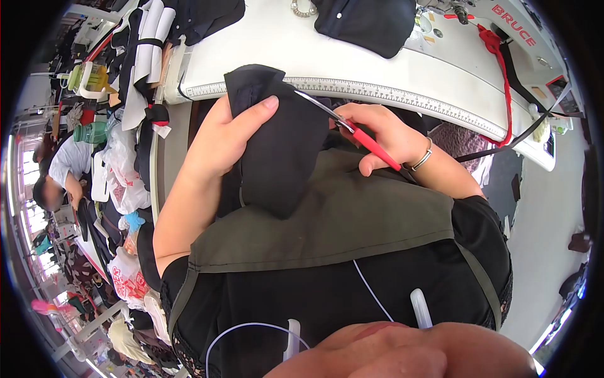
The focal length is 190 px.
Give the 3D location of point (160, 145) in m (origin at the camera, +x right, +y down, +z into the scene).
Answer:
(-0.357, -0.125, 0.388)

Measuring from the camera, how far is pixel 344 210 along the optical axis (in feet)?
0.69

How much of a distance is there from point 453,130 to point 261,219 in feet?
3.30

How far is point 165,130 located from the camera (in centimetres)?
37.4

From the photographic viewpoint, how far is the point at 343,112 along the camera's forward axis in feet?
0.67

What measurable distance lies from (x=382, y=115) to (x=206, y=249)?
0.26 metres

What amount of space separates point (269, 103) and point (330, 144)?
0.29 meters

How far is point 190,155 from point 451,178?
350 millimetres

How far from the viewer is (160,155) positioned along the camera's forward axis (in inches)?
15.56

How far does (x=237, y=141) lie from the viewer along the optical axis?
16.3 centimetres

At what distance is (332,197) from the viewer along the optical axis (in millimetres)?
228

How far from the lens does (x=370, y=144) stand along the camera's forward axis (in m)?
0.20

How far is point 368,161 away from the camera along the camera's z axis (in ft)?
0.66

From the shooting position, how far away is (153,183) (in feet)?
1.26

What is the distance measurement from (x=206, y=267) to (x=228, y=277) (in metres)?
0.03

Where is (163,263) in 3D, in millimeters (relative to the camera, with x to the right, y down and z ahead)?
(-228, 116, 249)

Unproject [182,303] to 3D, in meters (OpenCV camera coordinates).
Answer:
(-0.136, 0.125, 0.166)
